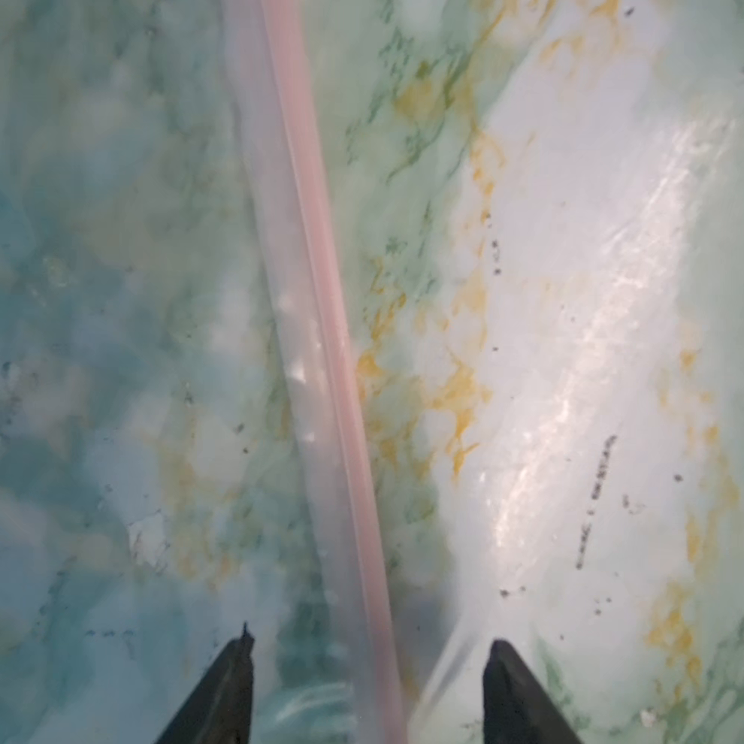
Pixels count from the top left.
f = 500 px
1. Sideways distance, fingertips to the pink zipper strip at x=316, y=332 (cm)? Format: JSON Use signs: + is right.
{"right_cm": -0.8}
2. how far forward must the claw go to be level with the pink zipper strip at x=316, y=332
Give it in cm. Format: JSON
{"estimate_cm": 3.2}
